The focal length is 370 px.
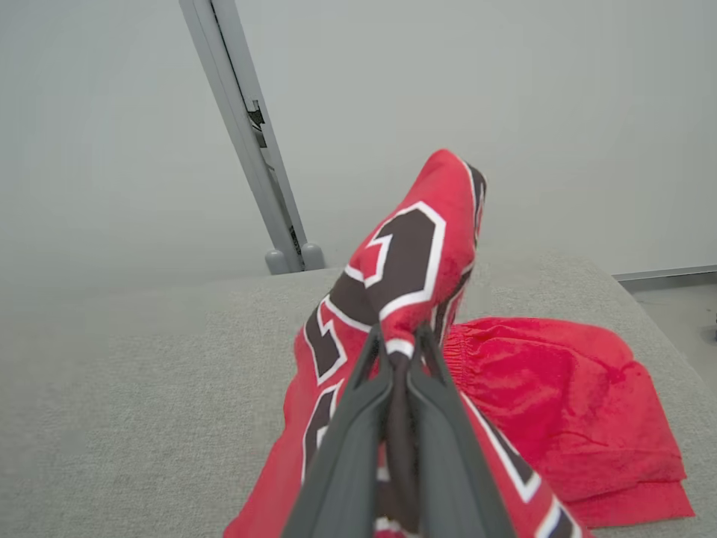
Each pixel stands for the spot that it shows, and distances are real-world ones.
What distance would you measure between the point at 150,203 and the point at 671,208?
0.953 meters

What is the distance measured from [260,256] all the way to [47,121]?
37.1 cm

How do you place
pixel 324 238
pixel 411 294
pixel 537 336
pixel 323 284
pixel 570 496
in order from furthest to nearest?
pixel 324 238 → pixel 323 284 → pixel 537 336 → pixel 570 496 → pixel 411 294

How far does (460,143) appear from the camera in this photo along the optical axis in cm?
59.5

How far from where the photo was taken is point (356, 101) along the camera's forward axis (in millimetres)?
562

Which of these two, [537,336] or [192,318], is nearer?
[537,336]

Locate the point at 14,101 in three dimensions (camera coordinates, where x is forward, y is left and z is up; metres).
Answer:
(0.552, 0.496, 0.241)

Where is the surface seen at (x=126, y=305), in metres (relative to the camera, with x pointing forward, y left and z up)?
(0.456, 0.272, -0.043)

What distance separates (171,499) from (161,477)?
2.0 cm

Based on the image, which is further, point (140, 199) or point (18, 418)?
point (140, 199)

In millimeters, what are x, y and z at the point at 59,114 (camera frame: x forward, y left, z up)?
(566, 440, 227)

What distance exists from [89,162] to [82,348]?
0.359 metres

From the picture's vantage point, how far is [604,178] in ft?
2.032

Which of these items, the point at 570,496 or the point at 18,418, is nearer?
the point at 570,496

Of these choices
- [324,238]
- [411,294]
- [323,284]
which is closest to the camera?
[411,294]

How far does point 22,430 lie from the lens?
31.5 cm

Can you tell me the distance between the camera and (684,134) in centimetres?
55.4

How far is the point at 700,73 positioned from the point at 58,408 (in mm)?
894

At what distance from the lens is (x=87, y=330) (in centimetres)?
42.2

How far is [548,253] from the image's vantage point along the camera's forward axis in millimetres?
420

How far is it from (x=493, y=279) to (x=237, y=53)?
467mm

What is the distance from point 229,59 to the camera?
53.4cm

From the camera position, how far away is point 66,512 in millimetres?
253
